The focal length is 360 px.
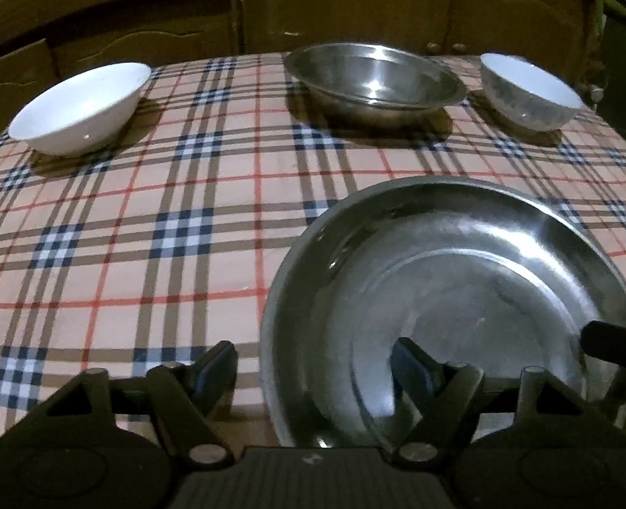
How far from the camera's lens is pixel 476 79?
1.412 ft

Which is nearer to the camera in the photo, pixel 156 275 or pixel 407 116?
pixel 156 275

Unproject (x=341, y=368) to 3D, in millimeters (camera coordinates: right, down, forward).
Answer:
(13, 52, 158)

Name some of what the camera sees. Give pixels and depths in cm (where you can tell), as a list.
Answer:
- plaid tablecloth (172, 227): 22.3 cm
- shallow white bowl (80, 104): 29.9 cm
- steel bowl (374, 79): 34.6 cm
- deeper white bowl (527, 90)
- large steel plate (454, 283): 18.8 cm

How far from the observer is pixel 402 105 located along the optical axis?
255 mm

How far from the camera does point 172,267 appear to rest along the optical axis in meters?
0.203

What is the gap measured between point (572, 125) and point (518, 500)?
507 mm

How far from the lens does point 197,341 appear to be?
0.567 ft

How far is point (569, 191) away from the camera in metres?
0.272

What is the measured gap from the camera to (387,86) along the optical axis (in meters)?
0.345

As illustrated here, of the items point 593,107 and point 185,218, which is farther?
point 593,107

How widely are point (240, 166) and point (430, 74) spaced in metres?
0.224

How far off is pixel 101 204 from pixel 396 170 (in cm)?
23.2

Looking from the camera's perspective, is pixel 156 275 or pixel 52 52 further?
pixel 52 52

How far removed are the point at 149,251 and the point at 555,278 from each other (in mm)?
259

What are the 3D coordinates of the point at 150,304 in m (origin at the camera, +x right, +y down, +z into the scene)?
(-0.092, 0.028, 0.186)

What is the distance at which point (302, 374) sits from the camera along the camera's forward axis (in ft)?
0.498

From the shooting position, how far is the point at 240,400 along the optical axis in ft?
0.498
